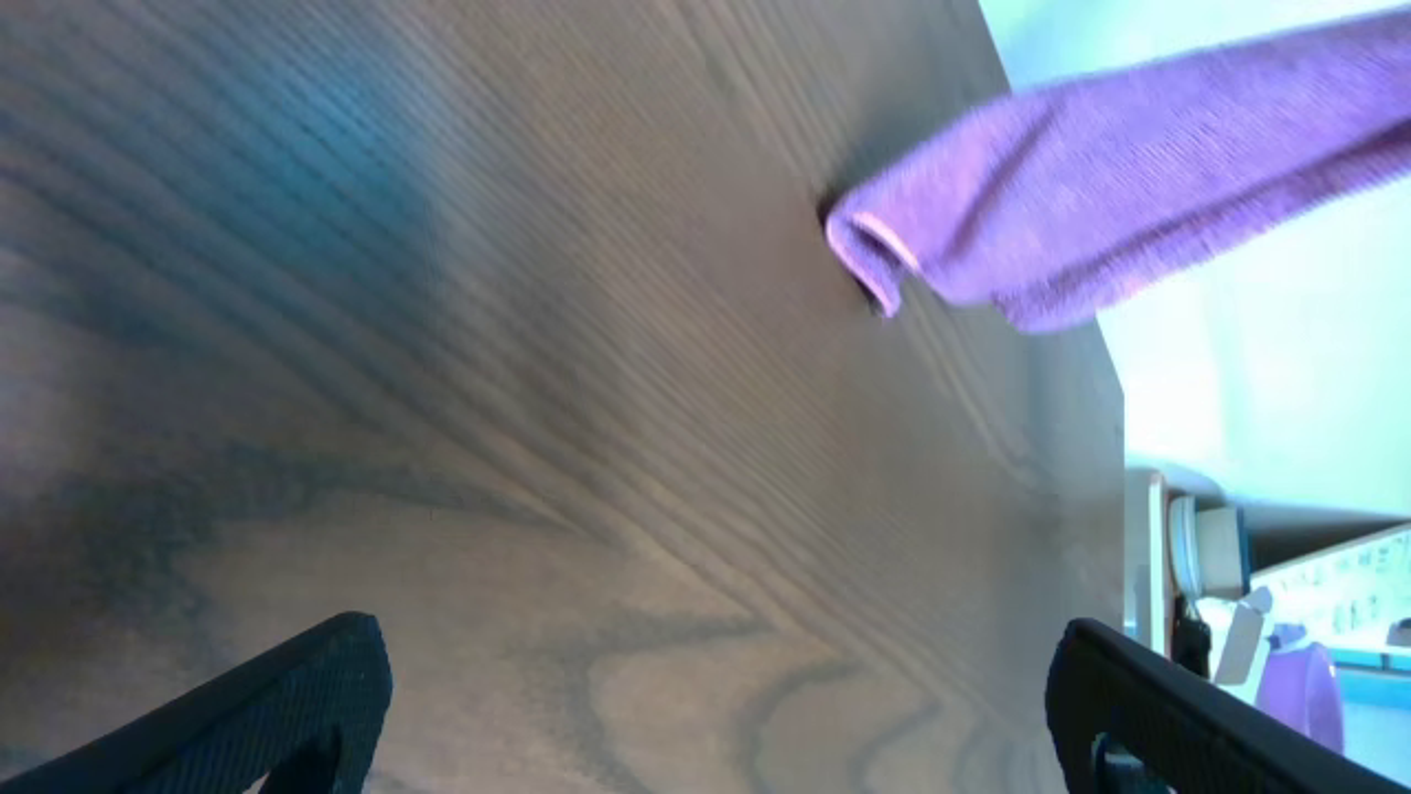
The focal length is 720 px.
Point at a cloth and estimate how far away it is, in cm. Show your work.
Position in the image: (1110, 175)
Edge pixels: (1106, 76), (1157, 278)
Size in pixels = √((1157 - 1106)² + (278 - 76)²) = 208 px
Real size ≈ 8.6 cm
Distance from the camera = focal length · real size / size in pixels = 720 · 8.6 / 208 = 29.8 cm
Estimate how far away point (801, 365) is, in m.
0.316
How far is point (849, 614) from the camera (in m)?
0.336
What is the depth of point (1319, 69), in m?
0.242
